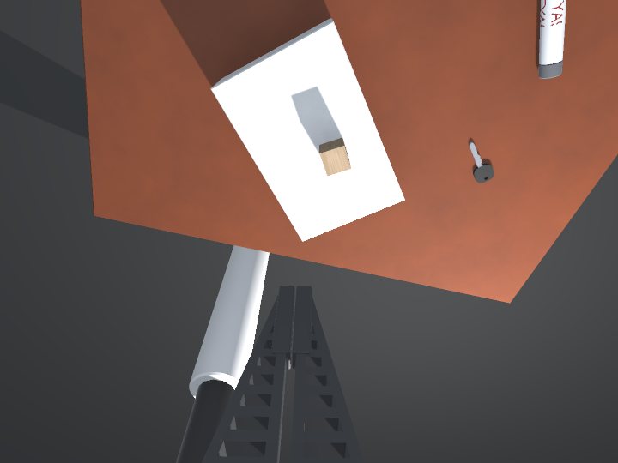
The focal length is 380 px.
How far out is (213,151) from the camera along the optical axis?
0.41 metres

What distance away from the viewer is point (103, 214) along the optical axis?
1.494 ft

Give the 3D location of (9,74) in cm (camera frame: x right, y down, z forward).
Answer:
(-79.7, -41.9, 99.7)

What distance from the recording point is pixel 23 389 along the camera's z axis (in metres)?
1.72

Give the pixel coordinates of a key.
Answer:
(481,168)

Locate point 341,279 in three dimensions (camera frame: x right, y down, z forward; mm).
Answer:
(116, 172, 1355)

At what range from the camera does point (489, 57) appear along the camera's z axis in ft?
1.18

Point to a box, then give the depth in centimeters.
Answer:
(305, 117), 34.1 centimeters

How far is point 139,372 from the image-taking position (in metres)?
1.65

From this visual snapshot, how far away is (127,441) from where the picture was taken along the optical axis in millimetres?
1944

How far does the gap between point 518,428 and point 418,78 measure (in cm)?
206.5

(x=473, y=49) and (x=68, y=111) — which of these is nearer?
(x=473, y=49)

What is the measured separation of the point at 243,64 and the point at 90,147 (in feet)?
0.64

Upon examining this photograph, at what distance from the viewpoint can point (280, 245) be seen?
0.48 meters

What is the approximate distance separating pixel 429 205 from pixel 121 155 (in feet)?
1.17

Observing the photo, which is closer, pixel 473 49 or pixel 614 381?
pixel 473 49

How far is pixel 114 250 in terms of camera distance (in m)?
1.30

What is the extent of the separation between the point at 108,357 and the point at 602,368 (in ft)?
6.91

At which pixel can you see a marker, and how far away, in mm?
(551, 38), 333 mm

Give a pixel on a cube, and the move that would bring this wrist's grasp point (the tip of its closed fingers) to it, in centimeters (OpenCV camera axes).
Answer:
(335,157), offset (2.9, -9.3, 17.6)

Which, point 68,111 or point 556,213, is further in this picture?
point 68,111
